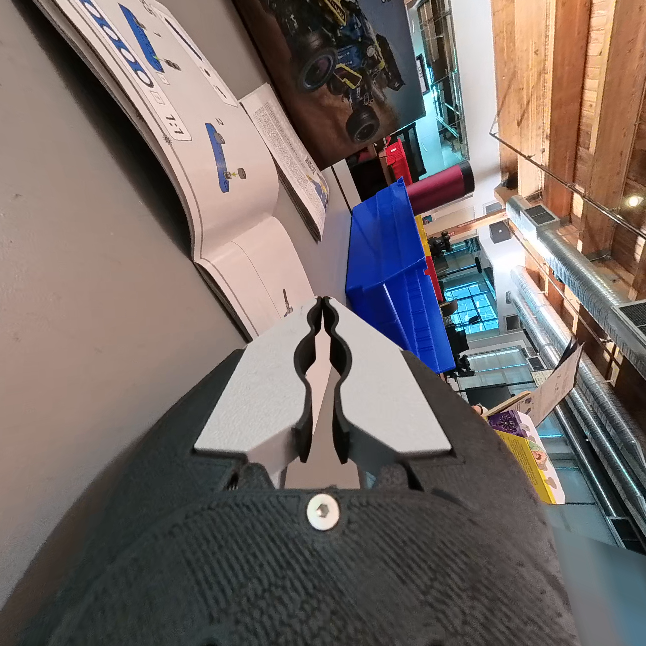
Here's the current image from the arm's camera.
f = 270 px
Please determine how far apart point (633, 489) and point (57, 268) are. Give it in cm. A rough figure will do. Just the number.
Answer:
654
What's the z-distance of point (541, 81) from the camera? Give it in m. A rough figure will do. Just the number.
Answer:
4.59
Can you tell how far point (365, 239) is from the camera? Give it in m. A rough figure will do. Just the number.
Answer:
0.41
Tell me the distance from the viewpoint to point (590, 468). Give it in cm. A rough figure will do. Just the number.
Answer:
480
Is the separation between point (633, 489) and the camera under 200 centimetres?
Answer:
no
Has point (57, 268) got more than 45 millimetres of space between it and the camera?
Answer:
yes
